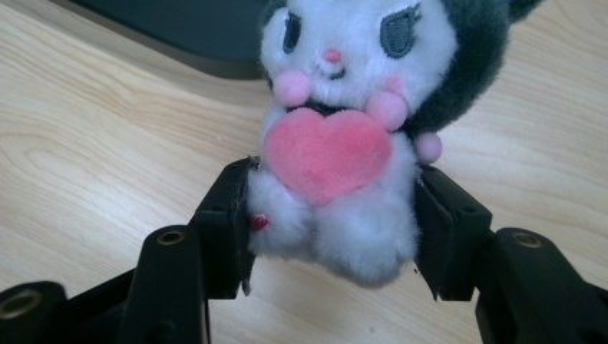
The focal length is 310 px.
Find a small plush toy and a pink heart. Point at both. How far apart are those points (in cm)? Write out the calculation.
Small plush toy: at (380, 66), depth ≈ 7.7 cm
Pink heart: at (327, 152), depth ≈ 7.5 cm
Gap in the image plane ≈ 2.5 cm
Depth gap = 7.7 - 7.5 = 0.2 cm
Straight-line distance = √(gap in the image plane² + depth gap²) = √(2.5² + 0.2²) = 2.5 cm
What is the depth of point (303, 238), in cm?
8.0
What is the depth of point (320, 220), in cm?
7.7
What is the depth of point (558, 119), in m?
0.188
